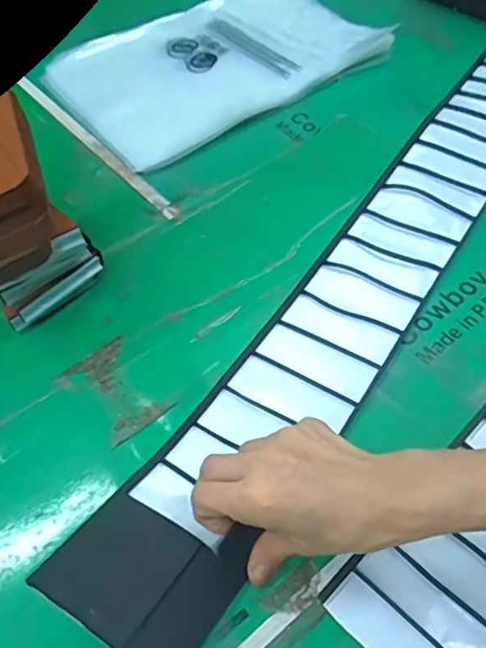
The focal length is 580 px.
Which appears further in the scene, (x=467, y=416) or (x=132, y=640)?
(x=467, y=416)

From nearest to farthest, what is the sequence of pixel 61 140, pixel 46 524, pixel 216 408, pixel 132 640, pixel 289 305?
pixel 132 640
pixel 46 524
pixel 216 408
pixel 289 305
pixel 61 140

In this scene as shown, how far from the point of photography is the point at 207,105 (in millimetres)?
666

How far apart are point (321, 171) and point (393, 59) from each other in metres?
0.262

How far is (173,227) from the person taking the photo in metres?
0.550

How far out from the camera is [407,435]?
1.305ft

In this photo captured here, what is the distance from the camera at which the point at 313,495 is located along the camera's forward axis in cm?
29.5

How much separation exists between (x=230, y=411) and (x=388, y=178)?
0.287 metres

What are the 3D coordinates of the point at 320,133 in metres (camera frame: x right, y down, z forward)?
(0.083, -0.203, 0.625)

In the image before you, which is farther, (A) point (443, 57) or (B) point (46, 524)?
(A) point (443, 57)

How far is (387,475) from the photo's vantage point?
0.291m

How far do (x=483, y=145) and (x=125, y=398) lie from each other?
0.427 metres

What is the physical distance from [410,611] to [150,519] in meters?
0.160

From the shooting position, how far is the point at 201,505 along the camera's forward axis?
31.9 cm

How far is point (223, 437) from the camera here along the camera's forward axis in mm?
400

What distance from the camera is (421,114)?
0.608m

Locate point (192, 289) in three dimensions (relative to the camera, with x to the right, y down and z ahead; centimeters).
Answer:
(-4.4, -3.0, 50.2)

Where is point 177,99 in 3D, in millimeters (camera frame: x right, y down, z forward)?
(-76, -258, 677)

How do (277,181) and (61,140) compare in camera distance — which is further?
(61,140)

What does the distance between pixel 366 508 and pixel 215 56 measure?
2.028 feet

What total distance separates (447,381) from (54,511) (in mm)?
290

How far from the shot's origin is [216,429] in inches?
16.01

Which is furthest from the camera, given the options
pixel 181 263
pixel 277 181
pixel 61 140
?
pixel 61 140
